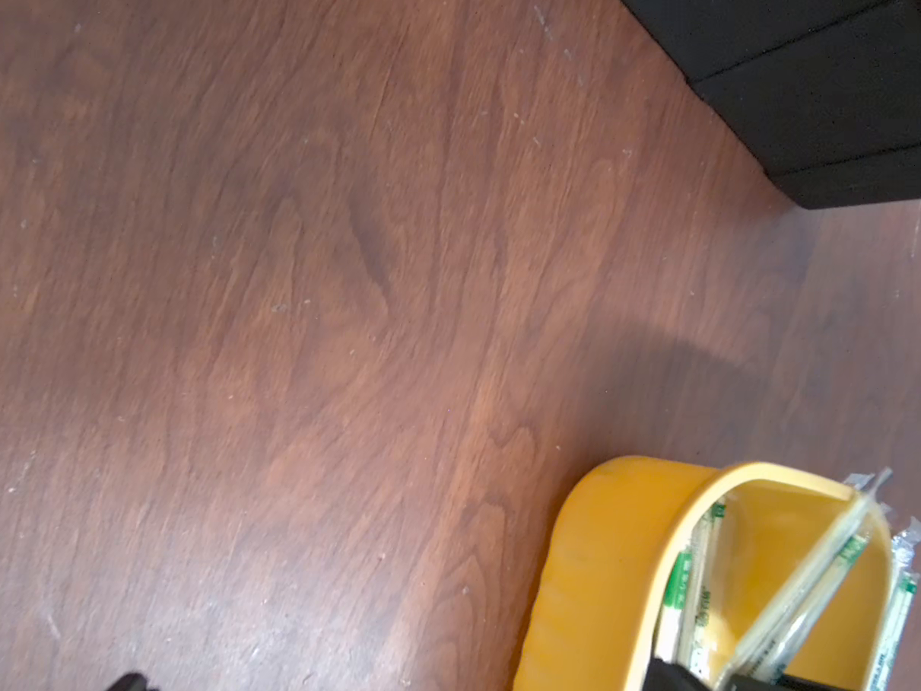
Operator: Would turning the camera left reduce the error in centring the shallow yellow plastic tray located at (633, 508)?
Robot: No
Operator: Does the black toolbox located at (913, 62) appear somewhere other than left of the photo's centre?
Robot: Yes
